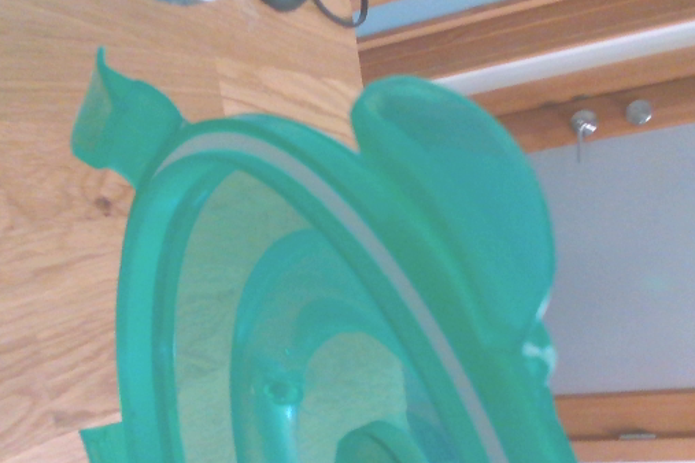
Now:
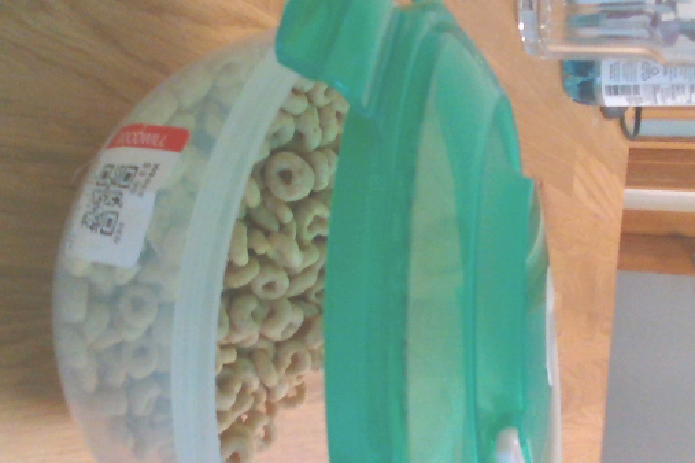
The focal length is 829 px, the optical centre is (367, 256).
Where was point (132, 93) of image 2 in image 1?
out of view
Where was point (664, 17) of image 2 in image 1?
out of view
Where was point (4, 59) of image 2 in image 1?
out of view
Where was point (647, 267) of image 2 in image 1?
[528, 146]
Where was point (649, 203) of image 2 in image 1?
[511, 78]
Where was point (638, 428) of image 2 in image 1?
[555, 313]
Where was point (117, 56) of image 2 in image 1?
out of view
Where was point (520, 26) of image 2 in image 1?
out of view
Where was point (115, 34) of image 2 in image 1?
out of view
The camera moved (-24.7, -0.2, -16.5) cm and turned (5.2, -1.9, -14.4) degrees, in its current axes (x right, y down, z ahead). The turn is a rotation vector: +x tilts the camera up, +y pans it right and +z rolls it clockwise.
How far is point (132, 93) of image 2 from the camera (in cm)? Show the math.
In image 1: out of view, so can't triangulate
Depth by eye: about 25.8 cm
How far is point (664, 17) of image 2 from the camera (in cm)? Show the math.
In image 1: out of view, so can't triangulate
Depth by eye: about 55.1 cm
